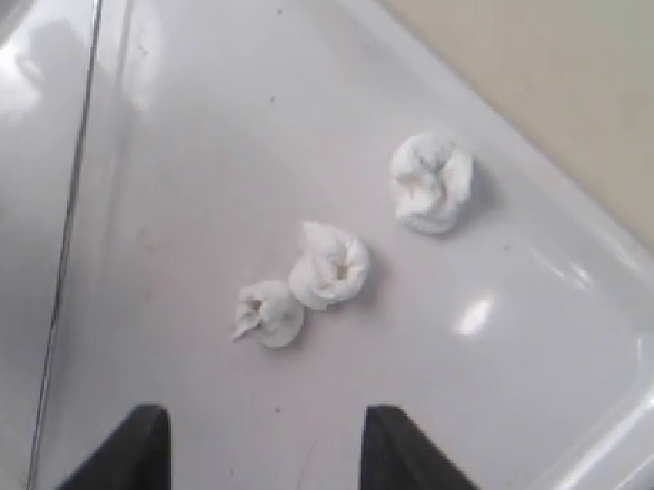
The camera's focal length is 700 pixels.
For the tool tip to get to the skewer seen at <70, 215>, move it 6.5 cm to the left, 0.6 cm up and 12.7 cm forward.
